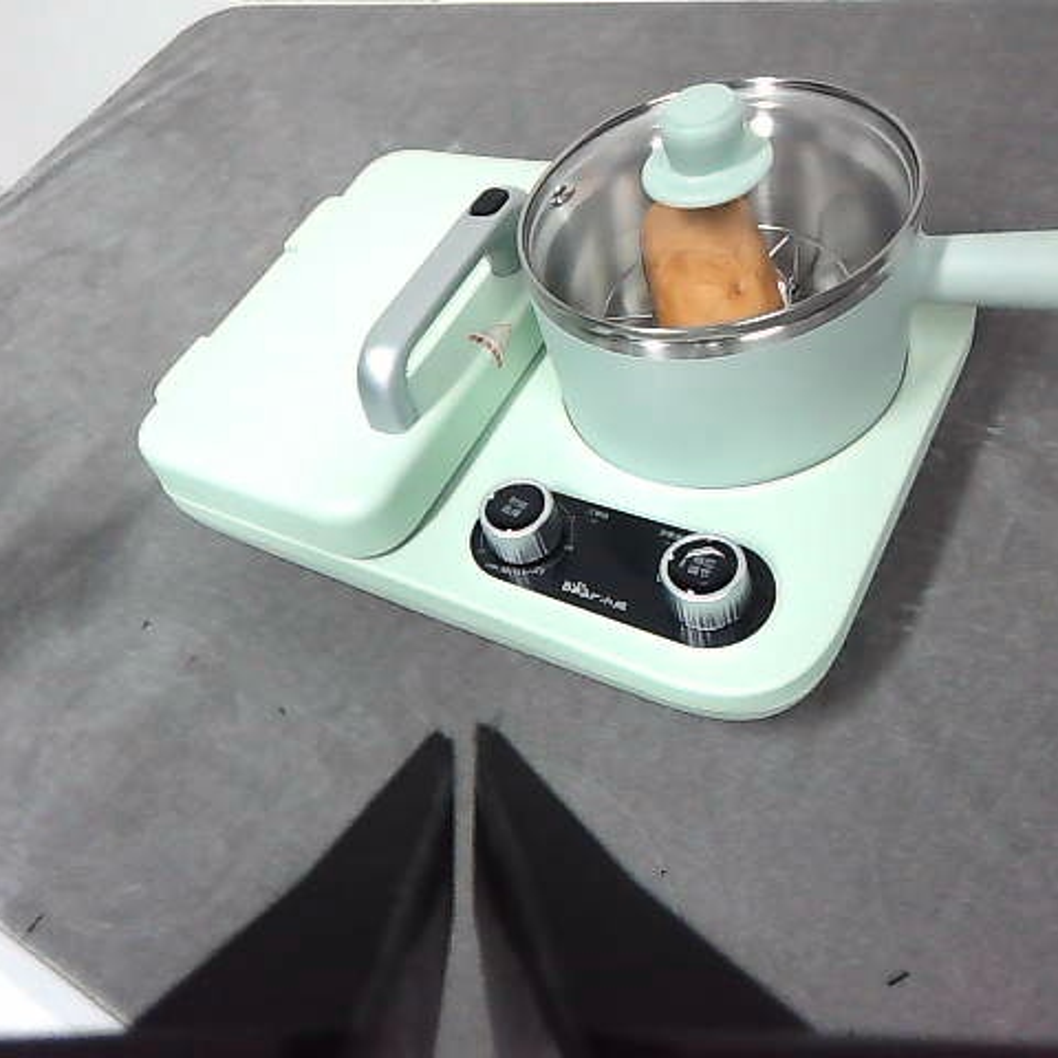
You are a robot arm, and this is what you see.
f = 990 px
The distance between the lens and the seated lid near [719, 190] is 37.4 centimetres.
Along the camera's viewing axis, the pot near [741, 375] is 36.9 centimetres out.
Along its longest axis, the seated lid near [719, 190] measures 15.2 centimetres.
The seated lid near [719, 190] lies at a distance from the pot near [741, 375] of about 7.1 centimetres.
